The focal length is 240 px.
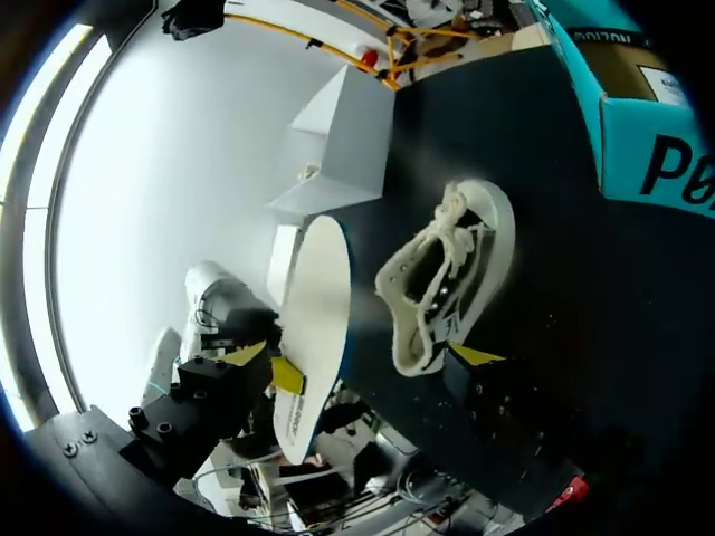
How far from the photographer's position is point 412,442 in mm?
297

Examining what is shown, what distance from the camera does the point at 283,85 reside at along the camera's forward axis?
4.156 feet

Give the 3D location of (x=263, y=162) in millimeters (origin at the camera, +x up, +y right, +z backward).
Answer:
(662, -616, -1325)

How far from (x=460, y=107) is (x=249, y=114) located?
4.762 ft

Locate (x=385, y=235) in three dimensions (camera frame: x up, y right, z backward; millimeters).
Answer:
(56, 49, -431)

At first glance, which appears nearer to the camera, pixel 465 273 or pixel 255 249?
pixel 465 273

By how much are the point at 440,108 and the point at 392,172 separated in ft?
0.53

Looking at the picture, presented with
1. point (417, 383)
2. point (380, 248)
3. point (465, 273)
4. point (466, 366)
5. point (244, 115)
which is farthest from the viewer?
point (244, 115)

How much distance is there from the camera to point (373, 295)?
0.43 m

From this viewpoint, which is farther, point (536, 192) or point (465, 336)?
point (465, 336)

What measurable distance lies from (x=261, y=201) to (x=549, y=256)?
1489 mm

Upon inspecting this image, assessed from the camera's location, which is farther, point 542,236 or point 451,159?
point 451,159

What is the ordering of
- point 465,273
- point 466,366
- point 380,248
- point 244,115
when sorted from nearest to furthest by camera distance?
point 466,366 → point 465,273 → point 380,248 → point 244,115

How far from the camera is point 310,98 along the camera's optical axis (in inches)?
55.67

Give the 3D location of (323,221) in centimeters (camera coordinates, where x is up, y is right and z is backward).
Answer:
(3.4, -2.8, -18.1)

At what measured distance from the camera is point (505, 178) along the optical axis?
0.25m

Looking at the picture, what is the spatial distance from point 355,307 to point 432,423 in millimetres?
270

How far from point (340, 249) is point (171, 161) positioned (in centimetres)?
151.9

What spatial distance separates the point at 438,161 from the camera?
34.5 centimetres

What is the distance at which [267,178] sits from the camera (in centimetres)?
136.4

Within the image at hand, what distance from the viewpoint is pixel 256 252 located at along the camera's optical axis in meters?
1.41

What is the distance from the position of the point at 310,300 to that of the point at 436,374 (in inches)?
8.79

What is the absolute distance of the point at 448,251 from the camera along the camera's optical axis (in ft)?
0.72
